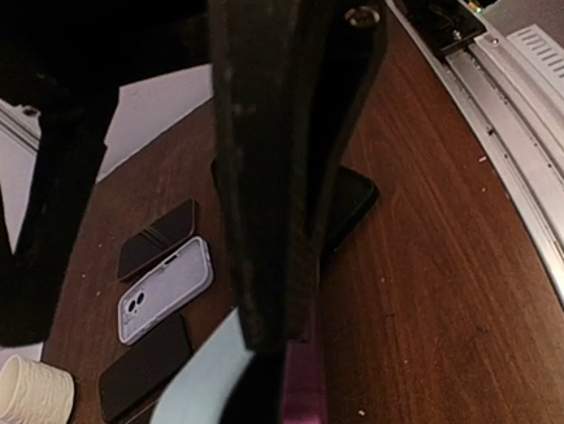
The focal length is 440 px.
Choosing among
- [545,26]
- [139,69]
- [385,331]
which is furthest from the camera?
[545,26]

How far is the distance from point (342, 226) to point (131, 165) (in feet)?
1.794

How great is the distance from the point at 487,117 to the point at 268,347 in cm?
37.8

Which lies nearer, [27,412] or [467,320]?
[467,320]

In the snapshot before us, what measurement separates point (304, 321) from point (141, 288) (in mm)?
515

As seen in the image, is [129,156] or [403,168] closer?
[403,168]

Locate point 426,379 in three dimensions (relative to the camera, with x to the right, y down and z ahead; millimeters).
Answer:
(98, 112, 269)

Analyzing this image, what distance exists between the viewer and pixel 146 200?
67.7cm

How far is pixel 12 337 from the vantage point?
2.83 inches

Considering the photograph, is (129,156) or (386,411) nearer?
(386,411)

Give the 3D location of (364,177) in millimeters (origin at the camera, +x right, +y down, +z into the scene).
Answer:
(77, -32, 403)

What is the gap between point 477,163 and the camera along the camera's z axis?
346mm

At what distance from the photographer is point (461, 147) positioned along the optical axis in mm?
365

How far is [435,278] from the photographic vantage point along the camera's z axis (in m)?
0.310

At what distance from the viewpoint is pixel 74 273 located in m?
0.702

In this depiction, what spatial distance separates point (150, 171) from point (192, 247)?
0.283 m

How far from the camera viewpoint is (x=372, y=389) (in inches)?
11.35

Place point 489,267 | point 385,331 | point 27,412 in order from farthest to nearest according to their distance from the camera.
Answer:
point 27,412 > point 385,331 > point 489,267

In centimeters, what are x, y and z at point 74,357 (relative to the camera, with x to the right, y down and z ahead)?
(-29.9, 20.1, 55.5)

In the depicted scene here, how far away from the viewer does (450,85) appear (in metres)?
0.420

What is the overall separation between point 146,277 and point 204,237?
9.7 cm

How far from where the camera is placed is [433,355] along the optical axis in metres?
0.276

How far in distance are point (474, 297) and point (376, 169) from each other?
0.171 meters
